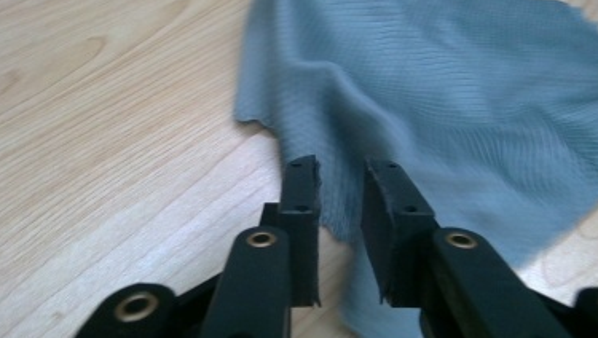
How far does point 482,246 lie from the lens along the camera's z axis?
0.067 m

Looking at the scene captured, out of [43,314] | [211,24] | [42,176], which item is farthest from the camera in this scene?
[211,24]

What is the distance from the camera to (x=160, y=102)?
16.5 cm

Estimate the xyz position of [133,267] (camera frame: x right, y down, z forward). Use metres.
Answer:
(-0.062, 0.037, 0.131)

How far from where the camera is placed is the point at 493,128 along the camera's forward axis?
0.164 meters

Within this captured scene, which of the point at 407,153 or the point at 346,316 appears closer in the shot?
the point at 346,316

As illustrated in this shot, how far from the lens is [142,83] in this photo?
0.555 feet

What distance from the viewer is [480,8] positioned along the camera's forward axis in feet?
0.656

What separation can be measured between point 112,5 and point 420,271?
0.208 meters

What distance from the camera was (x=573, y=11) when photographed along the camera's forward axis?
0.204m

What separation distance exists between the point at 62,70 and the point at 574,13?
289mm

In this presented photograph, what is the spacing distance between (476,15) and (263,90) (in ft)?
0.443

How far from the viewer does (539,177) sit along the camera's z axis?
15.5cm

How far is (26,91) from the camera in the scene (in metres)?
0.163

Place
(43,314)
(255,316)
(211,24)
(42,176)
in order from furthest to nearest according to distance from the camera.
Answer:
1. (211,24)
2. (42,176)
3. (43,314)
4. (255,316)

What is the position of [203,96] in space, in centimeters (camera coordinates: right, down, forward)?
(-4.6, -3.5, 16.8)

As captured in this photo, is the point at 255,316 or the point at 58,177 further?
the point at 58,177

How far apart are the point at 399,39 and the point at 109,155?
6.05 inches

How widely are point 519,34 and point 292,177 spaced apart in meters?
0.181

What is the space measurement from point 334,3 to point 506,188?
0.126m

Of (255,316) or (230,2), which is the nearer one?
(255,316)

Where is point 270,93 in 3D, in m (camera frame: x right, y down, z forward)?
(-0.013, -0.036, 0.163)

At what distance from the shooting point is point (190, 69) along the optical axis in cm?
17.5
